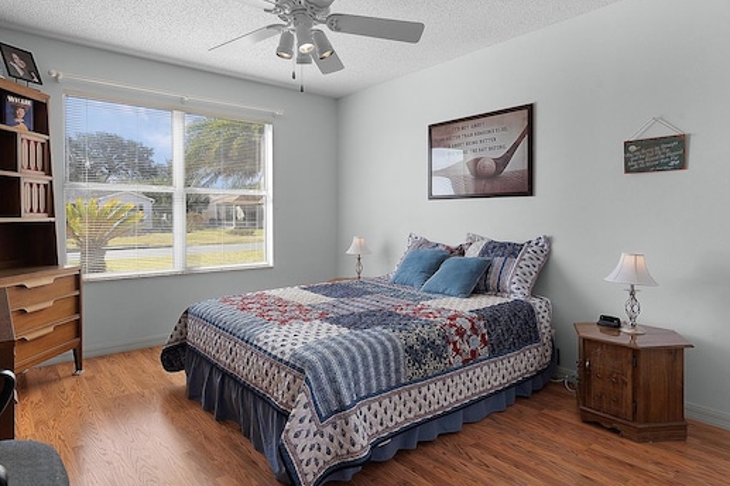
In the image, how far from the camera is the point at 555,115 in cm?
341

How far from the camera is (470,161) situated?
400 cm

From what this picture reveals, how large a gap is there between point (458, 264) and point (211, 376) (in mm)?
1932

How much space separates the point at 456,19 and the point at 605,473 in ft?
9.53

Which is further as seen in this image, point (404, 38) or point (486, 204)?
point (486, 204)

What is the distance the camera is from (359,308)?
3.01 metres

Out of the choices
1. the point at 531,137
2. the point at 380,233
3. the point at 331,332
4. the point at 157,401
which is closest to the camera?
the point at 331,332

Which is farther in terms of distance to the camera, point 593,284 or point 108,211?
point 108,211

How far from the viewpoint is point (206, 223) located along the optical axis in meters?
4.54

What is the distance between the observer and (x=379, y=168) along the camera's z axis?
195 inches

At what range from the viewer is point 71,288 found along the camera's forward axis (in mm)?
3385

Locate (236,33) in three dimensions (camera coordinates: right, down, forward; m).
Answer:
(-0.98, -1.60, 3.40)

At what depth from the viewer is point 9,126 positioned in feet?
9.98

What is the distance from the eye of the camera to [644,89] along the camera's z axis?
2.93 metres

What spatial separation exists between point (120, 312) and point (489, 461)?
3254 millimetres

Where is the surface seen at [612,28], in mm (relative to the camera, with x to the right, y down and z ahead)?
(1665, -1446, 3064)

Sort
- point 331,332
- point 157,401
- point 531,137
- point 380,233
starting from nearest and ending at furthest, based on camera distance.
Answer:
point 331,332 < point 157,401 < point 531,137 < point 380,233

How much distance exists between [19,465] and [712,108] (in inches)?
139

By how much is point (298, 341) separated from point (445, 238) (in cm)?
228

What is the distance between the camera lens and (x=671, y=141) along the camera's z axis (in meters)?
2.83

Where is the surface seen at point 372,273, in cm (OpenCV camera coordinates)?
(7, 33, 507)

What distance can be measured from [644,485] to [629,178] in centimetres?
182
